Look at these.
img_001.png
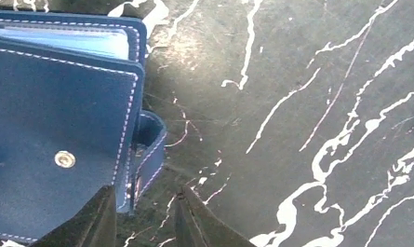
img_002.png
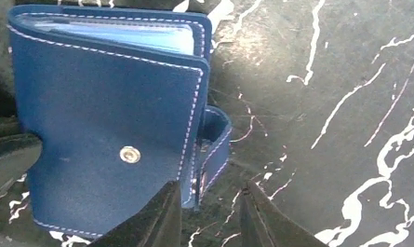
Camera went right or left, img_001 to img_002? Left.
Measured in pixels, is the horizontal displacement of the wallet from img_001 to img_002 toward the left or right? Right.
